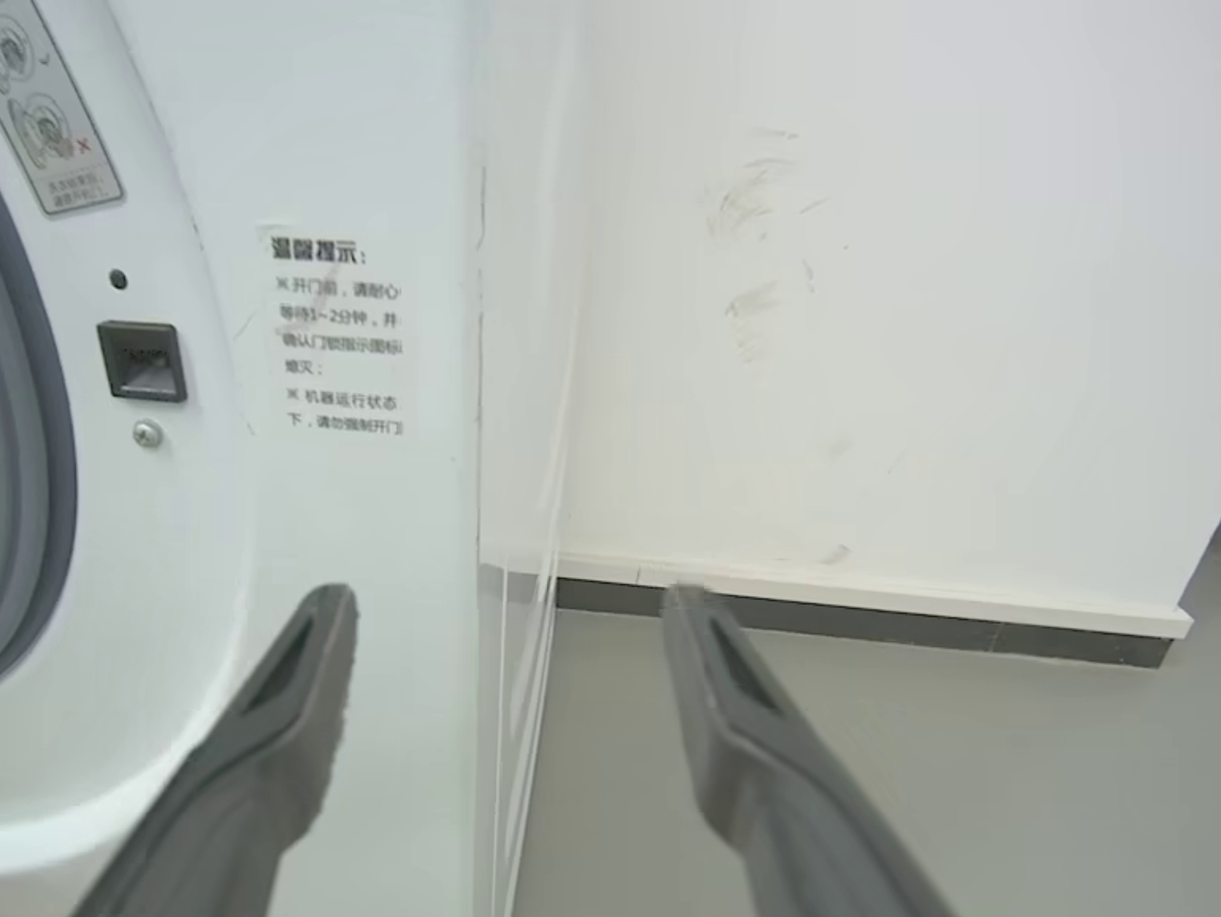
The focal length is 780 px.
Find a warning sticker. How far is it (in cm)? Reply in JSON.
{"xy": [343, 351], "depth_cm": 19.0}
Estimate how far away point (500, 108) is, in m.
0.178
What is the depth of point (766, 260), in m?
0.720
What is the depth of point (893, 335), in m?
0.730
